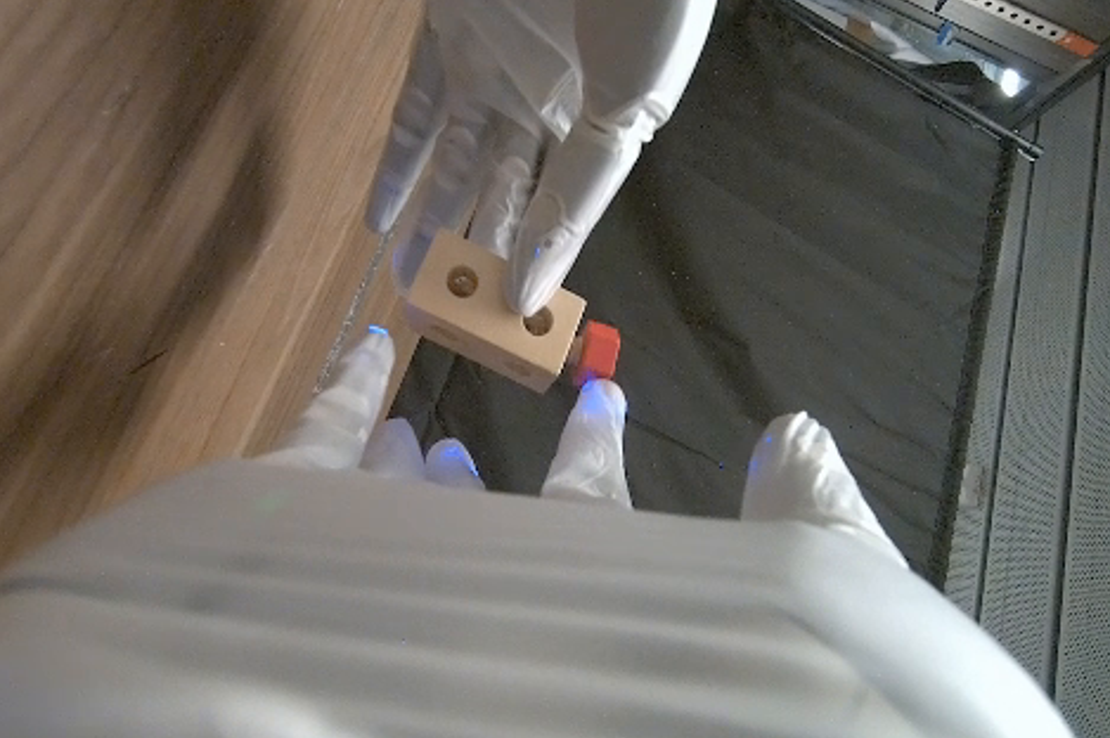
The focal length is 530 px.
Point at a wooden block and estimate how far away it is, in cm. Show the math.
Position in the image: (460, 313)
Endpoints: (417, 274), (567, 349)
Apparent size = √((567 − 417)² + (349 − 274)²) = 168 px
Physical size ≈ 5.8 cm
Depth = focal length × physical size ÷ apparent size = 530 × 5.8 ÷ 168 = 18.3 cm
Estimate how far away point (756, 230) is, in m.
0.84
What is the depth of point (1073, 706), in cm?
107.3
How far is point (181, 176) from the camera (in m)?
0.21
